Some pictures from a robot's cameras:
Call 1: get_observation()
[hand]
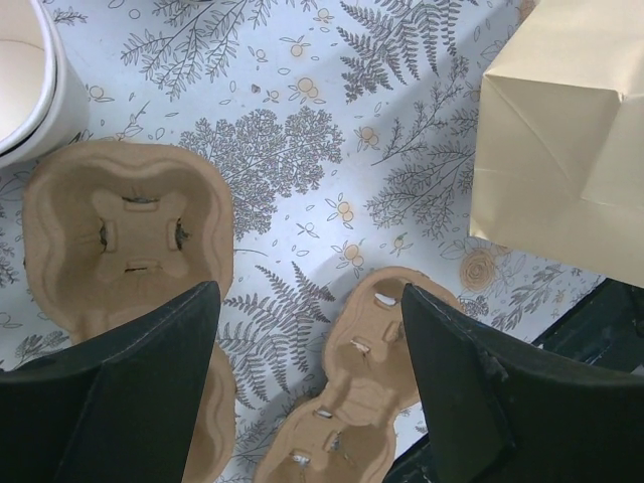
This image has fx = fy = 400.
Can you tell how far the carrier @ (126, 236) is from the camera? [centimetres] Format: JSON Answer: {"value_cm": 24.8}
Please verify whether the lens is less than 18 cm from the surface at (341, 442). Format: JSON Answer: {"value": false}
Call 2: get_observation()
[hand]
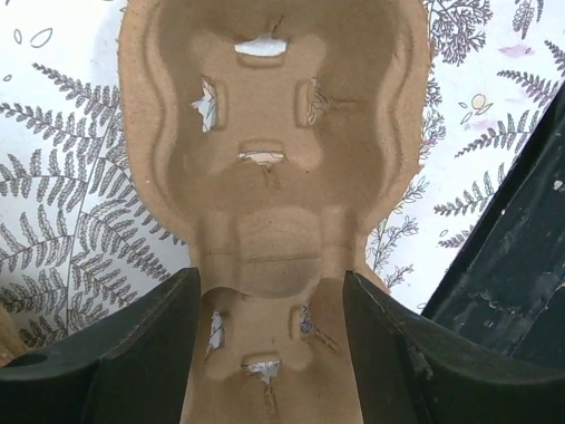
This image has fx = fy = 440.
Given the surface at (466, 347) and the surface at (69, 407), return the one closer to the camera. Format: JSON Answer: {"value": "surface at (69, 407)"}
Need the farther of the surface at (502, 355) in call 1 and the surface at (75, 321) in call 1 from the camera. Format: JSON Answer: {"value": "surface at (75, 321) in call 1"}
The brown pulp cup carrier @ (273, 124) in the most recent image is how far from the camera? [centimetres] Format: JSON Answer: {"value_cm": 19.5}
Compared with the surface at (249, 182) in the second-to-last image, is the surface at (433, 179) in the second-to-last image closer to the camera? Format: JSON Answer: {"value": false}
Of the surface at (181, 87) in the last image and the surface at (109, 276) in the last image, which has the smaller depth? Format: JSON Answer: {"value": "surface at (181, 87) in the last image"}
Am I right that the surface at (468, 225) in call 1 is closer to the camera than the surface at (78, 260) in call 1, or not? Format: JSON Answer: {"value": false}
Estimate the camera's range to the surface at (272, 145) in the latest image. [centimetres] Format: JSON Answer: {"value_cm": 19.7}
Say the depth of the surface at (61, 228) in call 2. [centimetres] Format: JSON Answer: {"value_cm": 18.6}
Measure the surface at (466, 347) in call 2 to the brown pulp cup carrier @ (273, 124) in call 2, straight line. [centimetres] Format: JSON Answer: {"value_cm": 13.4}
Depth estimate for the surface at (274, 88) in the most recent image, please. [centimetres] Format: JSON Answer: {"value_cm": 19.1}
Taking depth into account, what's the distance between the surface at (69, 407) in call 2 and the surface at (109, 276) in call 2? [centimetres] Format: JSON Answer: {"value_cm": 15.0}
